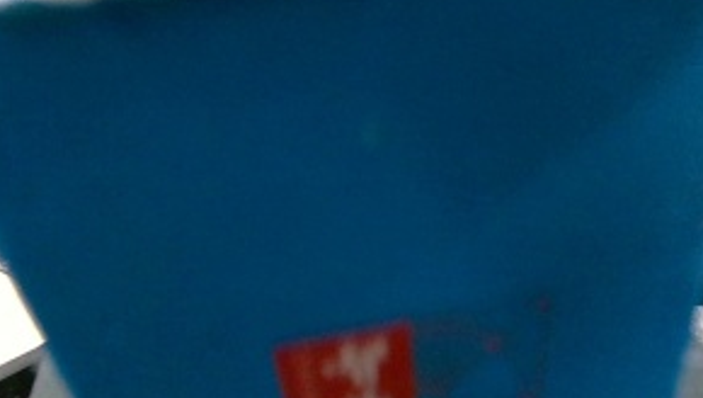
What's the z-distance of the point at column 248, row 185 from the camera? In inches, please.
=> 1.7 inches
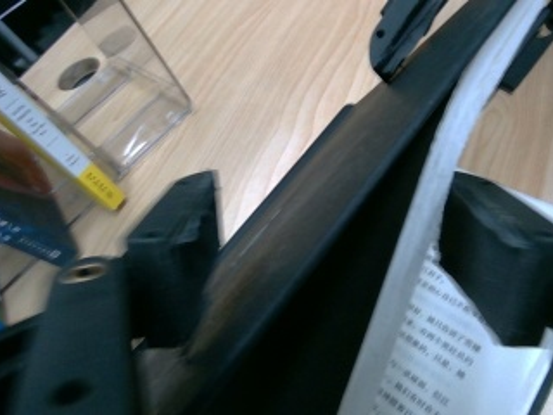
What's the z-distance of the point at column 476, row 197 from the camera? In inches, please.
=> 3.1 inches
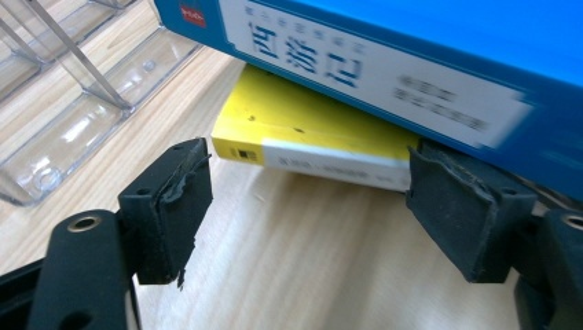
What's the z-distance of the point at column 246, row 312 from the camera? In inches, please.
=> 5.3 inches
